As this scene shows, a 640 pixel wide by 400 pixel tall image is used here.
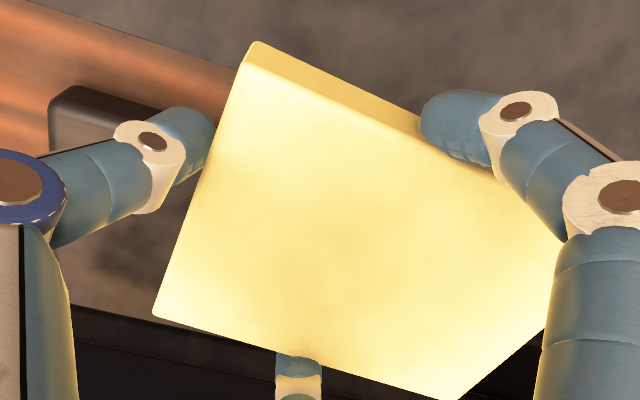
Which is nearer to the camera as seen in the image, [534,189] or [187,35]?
[534,189]

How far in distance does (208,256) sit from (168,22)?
193 millimetres

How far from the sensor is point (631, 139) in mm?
304

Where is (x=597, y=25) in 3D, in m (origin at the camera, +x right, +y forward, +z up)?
(0.170, 0.260, 0.107)

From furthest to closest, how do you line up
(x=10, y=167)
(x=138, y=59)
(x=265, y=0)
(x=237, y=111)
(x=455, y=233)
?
1. (x=138, y=59)
2. (x=265, y=0)
3. (x=455, y=233)
4. (x=237, y=111)
5. (x=10, y=167)

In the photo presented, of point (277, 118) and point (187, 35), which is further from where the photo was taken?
point (187, 35)

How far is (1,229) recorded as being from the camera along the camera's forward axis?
0.202 ft

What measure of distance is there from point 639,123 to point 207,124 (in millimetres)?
314

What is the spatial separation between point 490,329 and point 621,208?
99mm

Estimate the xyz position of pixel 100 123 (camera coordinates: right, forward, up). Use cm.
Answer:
(-14.7, 28.3, 5.1)

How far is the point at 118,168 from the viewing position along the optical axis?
8.6cm

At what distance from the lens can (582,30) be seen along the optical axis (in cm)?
26.2

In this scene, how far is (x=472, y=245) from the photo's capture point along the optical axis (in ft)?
0.42

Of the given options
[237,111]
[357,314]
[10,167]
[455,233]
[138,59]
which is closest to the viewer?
[10,167]

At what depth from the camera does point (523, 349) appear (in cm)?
34.7

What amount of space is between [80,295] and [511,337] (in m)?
0.36

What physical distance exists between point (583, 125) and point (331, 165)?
0.26 m

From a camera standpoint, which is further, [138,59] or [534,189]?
[138,59]

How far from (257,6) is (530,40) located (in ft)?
0.56

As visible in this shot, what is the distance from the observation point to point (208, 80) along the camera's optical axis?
0.998 feet

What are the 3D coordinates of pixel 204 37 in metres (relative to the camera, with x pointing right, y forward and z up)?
(-0.073, 0.270, 0.103)

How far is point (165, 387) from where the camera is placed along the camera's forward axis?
0.29 metres

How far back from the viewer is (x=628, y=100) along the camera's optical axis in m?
0.29
